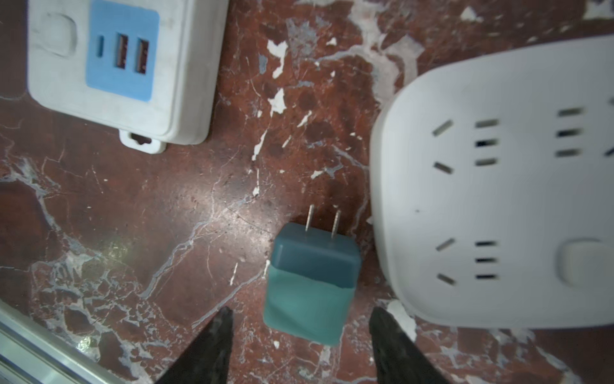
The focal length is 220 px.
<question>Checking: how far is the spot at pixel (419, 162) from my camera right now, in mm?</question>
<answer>82 mm.</answer>
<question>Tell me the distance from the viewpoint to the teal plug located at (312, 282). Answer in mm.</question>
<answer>101 mm.</answer>
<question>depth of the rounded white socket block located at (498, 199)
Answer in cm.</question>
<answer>8.0 cm.</answer>
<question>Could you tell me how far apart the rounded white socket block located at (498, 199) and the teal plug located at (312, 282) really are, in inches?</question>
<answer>3.1 in.</answer>
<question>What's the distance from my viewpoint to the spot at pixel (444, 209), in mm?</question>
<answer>83 mm.</answer>
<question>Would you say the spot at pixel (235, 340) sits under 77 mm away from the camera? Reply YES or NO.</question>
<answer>NO.</answer>
